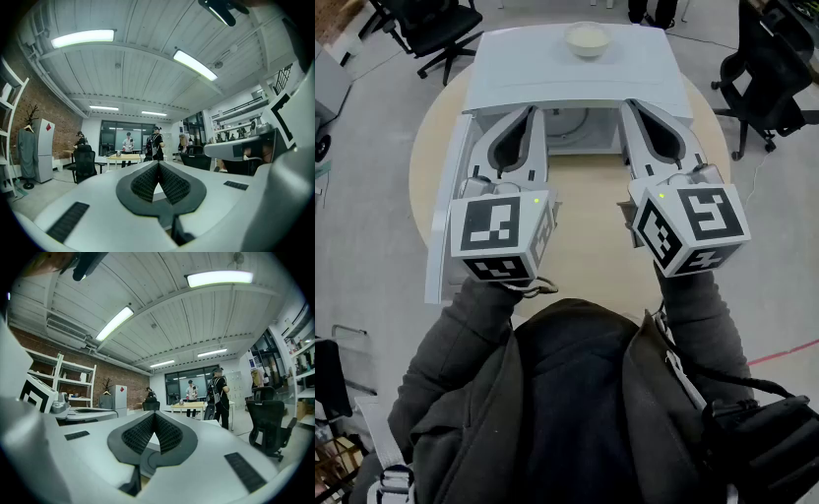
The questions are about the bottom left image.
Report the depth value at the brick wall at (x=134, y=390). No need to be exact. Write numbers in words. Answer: thirteen feet
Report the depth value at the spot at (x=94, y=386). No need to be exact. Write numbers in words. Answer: seven feet
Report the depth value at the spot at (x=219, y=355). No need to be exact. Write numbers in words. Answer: eleven feet
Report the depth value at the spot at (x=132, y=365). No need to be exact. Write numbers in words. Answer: thirteen feet
